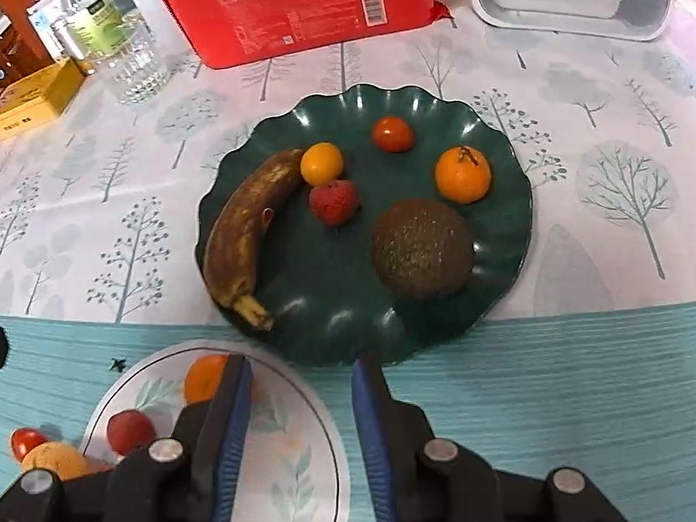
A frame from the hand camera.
the red fruit at <332, 199> width ... 3.3 centimeters
depth to the dark green plate at <320, 286> ... 29.1 centimeters
